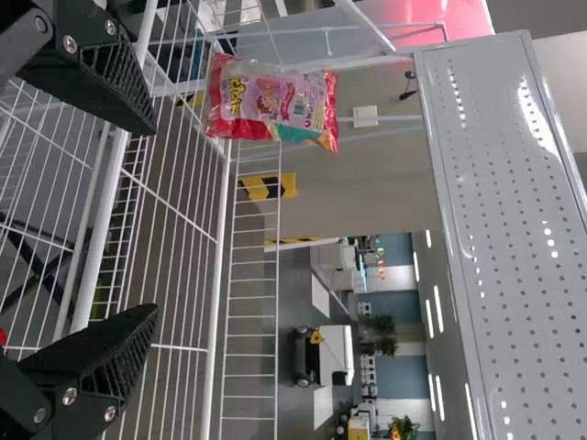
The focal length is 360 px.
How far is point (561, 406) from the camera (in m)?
0.41
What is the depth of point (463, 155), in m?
0.55
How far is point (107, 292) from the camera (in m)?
0.60
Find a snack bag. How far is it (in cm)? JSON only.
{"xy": [261, 101], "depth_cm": 57.2}
